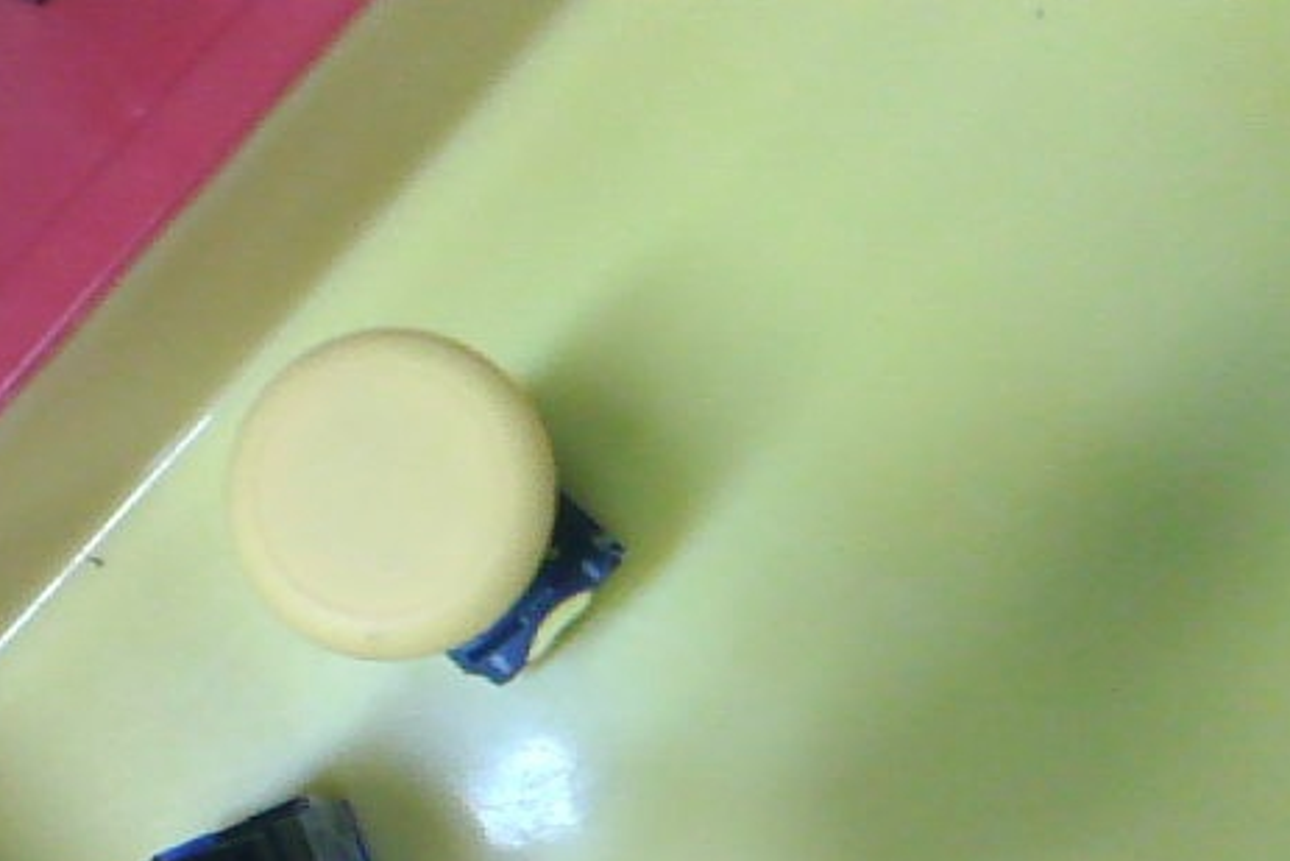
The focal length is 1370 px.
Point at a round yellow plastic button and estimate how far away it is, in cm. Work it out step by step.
Position in the image: (391, 500)
Edge pixels: (392, 330), (392, 656)
Span in pixels = 656 − 330 = 326 px
Physical span ≈ 3.8 cm
Depth = focal length × physical span / span in pixels = 1370 × 3.8 / 326 = 16.0 cm
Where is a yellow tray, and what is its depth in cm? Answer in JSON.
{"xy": [1004, 360], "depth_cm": 22.5}
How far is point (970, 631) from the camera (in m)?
0.224
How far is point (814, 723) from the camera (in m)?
0.227
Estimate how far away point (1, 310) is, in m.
0.211
